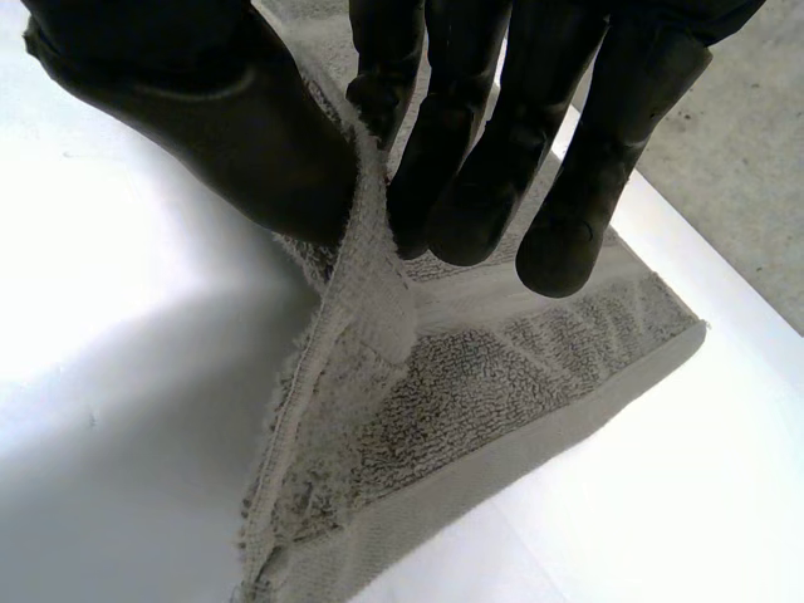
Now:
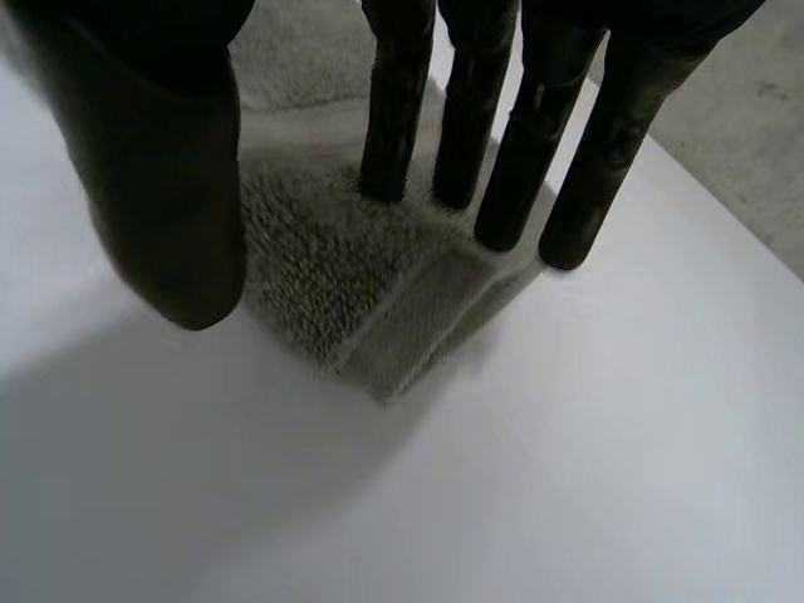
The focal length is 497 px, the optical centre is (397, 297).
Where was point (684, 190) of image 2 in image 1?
[759, 319]
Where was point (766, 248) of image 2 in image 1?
out of view
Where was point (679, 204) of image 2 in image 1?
[754, 336]
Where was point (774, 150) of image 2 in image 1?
out of view
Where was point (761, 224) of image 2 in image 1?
out of view
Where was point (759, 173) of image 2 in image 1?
out of view
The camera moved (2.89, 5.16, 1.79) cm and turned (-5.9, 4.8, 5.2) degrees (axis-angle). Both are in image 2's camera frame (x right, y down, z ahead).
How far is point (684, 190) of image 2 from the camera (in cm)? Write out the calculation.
Match in image 1: (759, 319)
Lens distortion: small
Corrected for the turn = (759, 319) rotated by (5.9, -4.8, -5.2) degrees = (698, 239)
Shift in y = 239 - 190 = 49 px
Pixels from centre = 239 - 297 = -58 px
Depth = (focal length * move down - pixels from centre * move ahead) / shift = (497 * 5.16 - (-58) * 1.79) / 49 = (2564.52 - (-103.82)) / 49 = 2668.34 / 49 = 54.5 cm
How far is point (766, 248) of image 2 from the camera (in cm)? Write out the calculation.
Match in image 1: out of view, so can't triangulate
Depth by eye ≈ 55.8 cm
